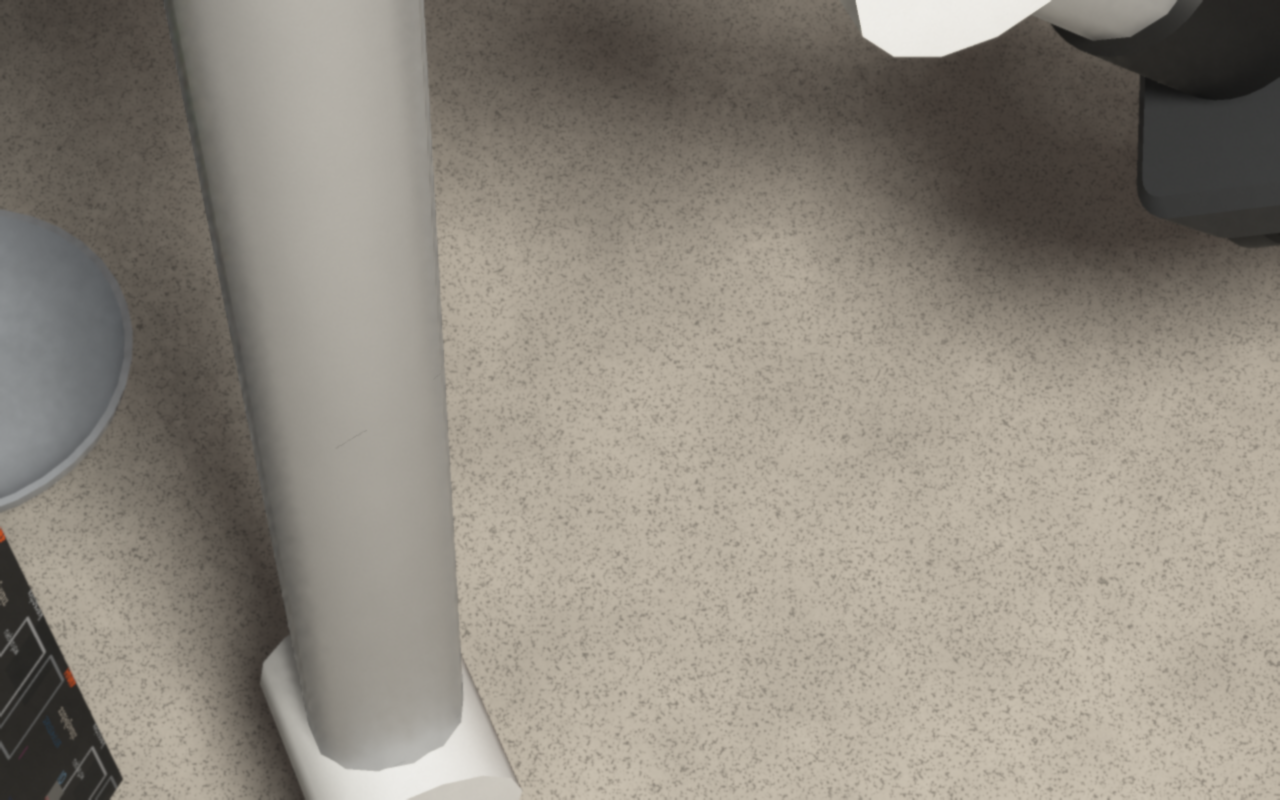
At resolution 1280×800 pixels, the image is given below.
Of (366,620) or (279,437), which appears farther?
(366,620)

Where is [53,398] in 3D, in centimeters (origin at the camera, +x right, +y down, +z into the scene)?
(-22.6, -0.1, 87.2)

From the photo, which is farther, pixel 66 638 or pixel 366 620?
pixel 66 638

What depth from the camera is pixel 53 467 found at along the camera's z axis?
0.845 meters

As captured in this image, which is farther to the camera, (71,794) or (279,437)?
(71,794)

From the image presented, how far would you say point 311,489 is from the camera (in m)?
0.466

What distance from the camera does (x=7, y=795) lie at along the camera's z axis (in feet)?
2.332

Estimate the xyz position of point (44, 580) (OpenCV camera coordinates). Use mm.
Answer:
(-220, 67, 836)

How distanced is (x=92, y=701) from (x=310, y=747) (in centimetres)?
23.7

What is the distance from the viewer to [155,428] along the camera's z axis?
870 mm

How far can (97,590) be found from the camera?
834 millimetres

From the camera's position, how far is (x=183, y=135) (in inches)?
37.17

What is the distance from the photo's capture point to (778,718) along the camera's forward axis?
0.811 metres

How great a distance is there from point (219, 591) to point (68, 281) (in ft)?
0.468

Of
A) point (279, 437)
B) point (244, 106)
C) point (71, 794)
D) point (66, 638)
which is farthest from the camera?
point (66, 638)

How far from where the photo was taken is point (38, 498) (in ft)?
2.801

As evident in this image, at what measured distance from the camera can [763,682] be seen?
81.8cm

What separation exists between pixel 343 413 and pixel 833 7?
1.936 feet

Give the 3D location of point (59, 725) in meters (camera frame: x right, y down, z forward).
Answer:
(-0.186, 0.105, 0.726)

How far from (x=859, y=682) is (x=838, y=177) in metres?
0.228

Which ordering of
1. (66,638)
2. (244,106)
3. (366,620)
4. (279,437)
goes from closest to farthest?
(244,106) < (279,437) < (366,620) < (66,638)

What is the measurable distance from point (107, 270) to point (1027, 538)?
1.194 feet

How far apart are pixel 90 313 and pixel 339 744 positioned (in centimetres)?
34.8
